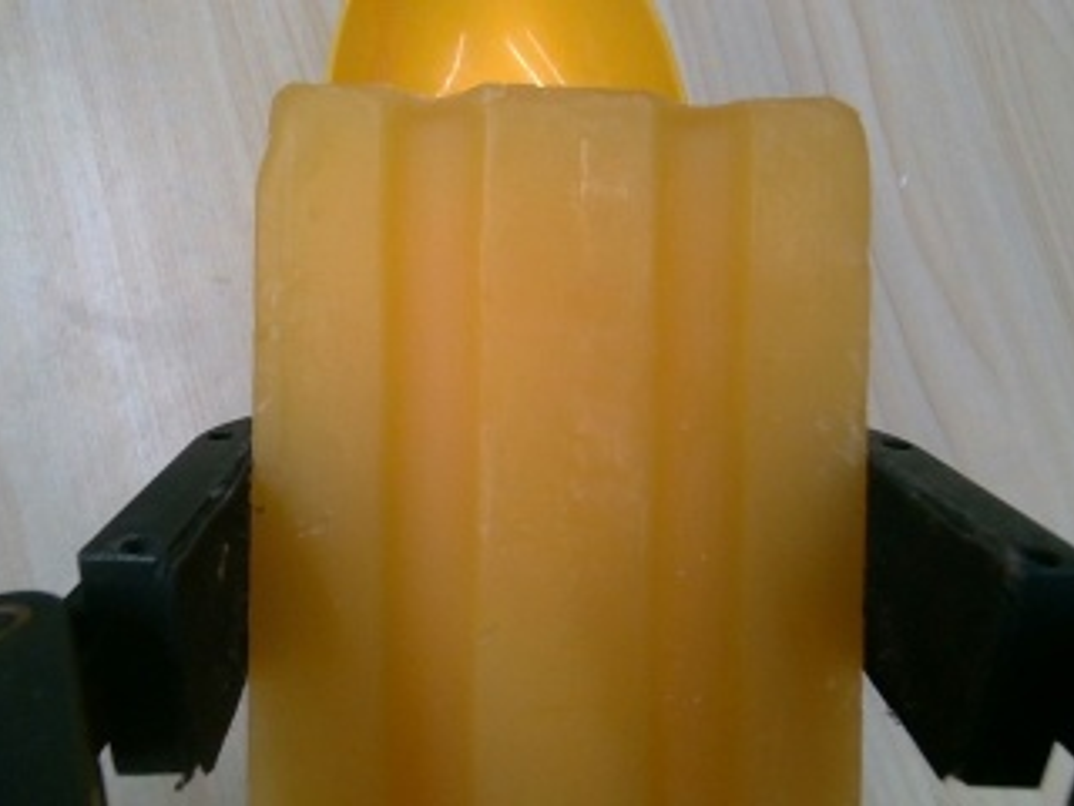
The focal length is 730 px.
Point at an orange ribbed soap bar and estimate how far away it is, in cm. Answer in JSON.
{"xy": [562, 455], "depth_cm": 7.7}
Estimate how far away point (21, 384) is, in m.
0.194
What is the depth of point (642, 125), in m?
0.078
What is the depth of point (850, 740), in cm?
8.0
